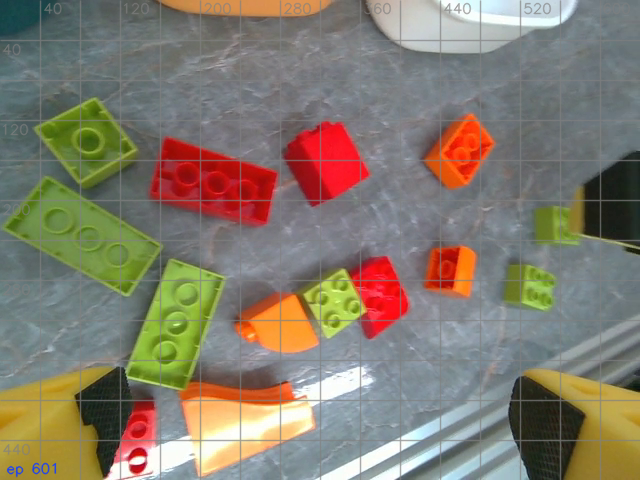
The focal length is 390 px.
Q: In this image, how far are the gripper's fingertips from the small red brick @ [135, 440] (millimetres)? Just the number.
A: 144
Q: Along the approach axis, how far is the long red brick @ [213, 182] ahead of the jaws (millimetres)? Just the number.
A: 141
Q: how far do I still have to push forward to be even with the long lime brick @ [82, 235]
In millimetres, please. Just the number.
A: 107
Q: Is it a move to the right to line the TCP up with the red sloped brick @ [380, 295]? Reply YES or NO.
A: YES
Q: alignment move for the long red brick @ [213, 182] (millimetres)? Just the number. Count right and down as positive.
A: (-60, -6)
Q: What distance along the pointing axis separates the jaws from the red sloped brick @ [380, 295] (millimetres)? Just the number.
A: 146
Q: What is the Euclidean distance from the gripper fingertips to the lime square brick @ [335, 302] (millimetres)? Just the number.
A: 147
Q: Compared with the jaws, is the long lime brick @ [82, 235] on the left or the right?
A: left
